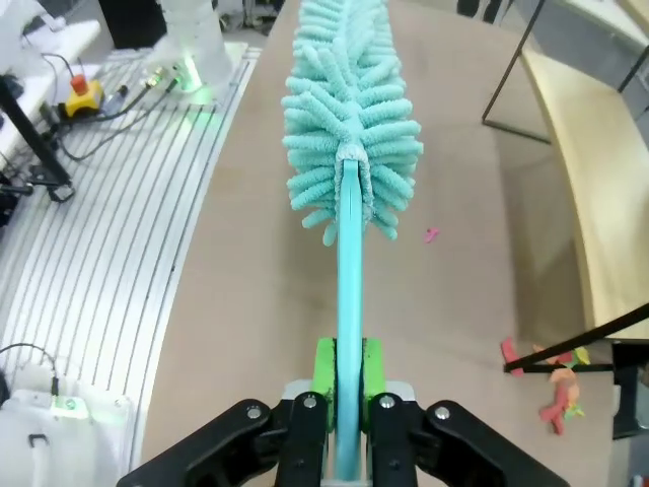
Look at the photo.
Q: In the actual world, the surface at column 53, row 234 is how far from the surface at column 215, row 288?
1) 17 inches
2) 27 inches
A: 1
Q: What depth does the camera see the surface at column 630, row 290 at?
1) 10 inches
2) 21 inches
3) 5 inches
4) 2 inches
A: 1
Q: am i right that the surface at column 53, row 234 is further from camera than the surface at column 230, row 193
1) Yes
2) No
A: 1
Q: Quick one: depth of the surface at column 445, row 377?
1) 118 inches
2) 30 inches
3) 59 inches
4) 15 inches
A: 4
